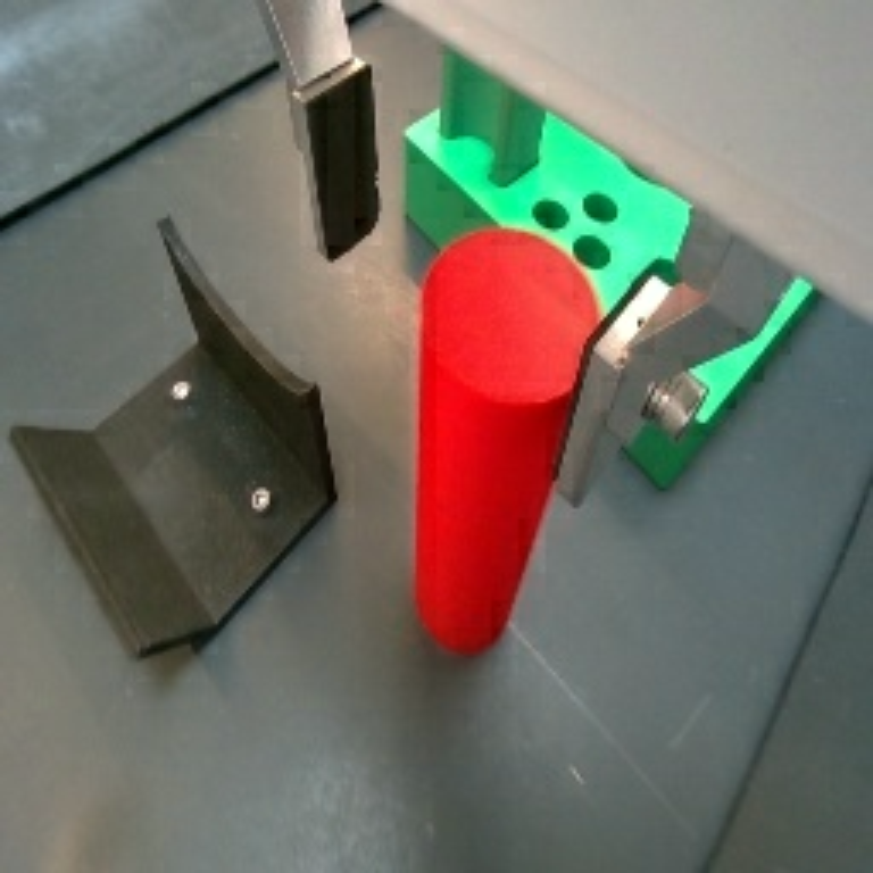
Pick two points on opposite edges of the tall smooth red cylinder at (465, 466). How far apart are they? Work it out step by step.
Real size ~ 14.4 cm
Opposite edges: (423, 617), (530, 236)
Size in the image = sqrt((530 - 423)**2 + (617 - 236)**2) = 396 px
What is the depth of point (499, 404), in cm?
13.1
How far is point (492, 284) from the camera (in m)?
0.146
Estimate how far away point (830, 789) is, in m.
0.207
